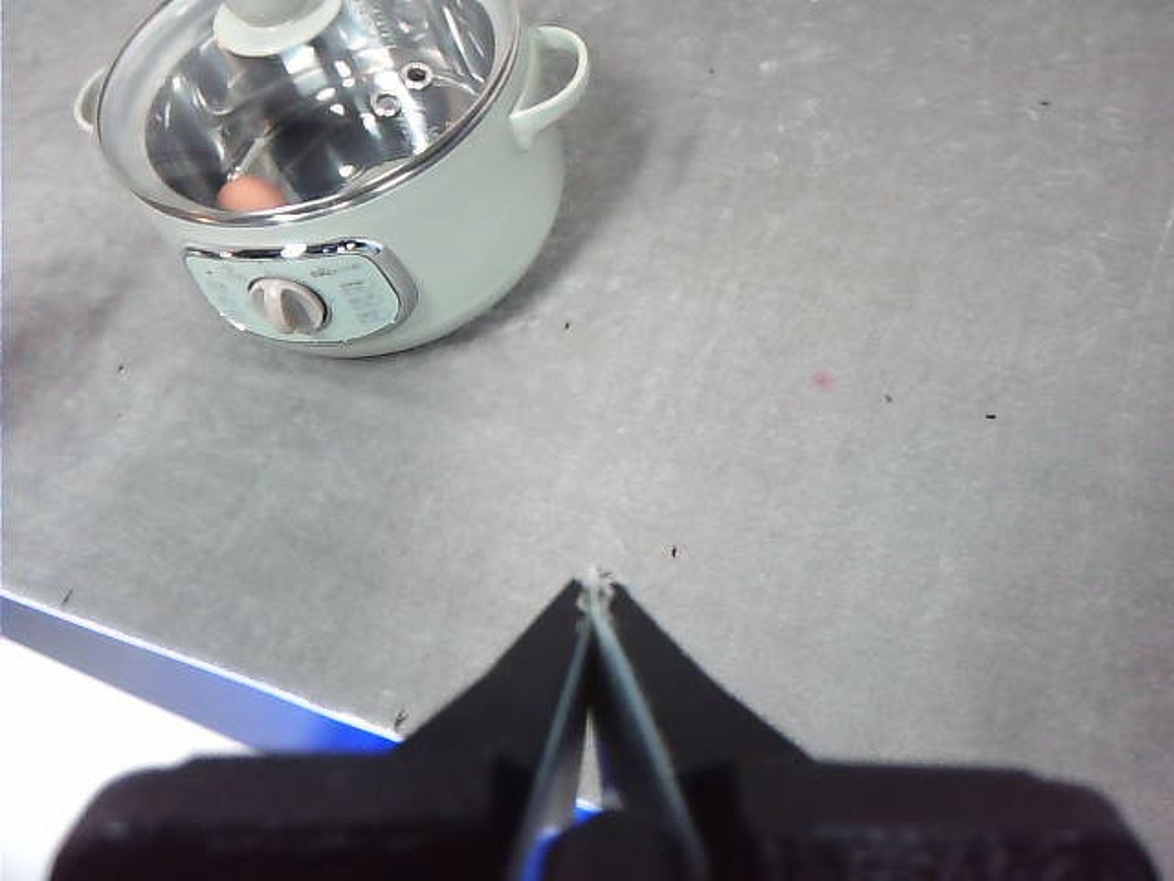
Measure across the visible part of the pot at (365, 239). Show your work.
Actual size ≈ 24.0 cm
Edges: (120, 178), (564, 178)
Size in the image = 564 - 120 = 444 px
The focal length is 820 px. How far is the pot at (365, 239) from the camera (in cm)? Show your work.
Depth = focal length × actual size / size in the image = 820 × 24.0 / 444 = 44.3 cm
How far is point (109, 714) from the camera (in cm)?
43.7
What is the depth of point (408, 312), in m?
0.460
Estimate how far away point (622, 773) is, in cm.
9.9
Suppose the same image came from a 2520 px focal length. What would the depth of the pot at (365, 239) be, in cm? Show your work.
Depth = focal length × actual size / size in the image = 2520 × 24.0 / 444 = 136.2 cm
